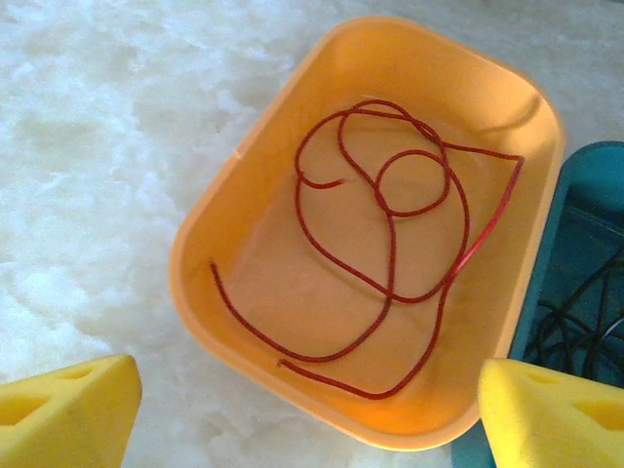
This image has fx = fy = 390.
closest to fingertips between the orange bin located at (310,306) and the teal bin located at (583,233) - the orange bin
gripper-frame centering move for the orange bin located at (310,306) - right by 1 mm, then down by 71 mm
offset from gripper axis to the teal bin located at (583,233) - right by 202 mm, then down by 48 mm
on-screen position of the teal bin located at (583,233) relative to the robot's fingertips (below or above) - above
